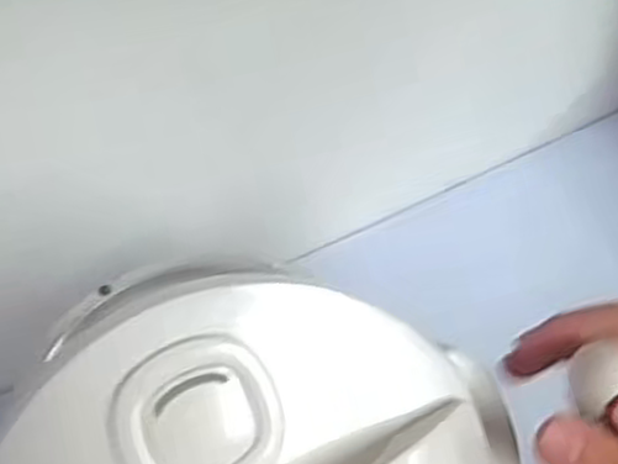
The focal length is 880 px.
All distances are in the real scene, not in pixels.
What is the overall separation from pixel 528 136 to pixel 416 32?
14.5 cm

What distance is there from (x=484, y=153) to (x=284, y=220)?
0.661 ft

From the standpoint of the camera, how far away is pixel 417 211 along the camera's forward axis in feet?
2.798

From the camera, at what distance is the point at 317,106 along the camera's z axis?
84.4 centimetres

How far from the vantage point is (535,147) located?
2.686 feet

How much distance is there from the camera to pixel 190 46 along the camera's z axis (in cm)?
82.4

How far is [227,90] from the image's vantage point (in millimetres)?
836

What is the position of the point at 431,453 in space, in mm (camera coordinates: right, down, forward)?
(46, 83, 332)

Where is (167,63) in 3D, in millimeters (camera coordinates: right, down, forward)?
(-128, -153, 820)

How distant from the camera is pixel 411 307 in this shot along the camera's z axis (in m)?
0.855

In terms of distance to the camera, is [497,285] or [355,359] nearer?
[355,359]

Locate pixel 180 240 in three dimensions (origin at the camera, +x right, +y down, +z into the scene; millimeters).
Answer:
(-117, 7, 843)

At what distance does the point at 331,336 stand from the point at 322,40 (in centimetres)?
52.6

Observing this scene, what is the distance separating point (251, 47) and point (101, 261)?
239mm

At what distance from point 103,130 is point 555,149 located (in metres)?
0.415

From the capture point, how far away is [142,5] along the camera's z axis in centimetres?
81.1

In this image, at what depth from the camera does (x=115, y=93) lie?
812 millimetres

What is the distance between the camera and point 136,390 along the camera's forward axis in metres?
0.332

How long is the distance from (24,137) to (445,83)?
38.1cm

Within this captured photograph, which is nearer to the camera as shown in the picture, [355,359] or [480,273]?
[355,359]

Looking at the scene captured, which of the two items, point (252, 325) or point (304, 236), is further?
point (304, 236)
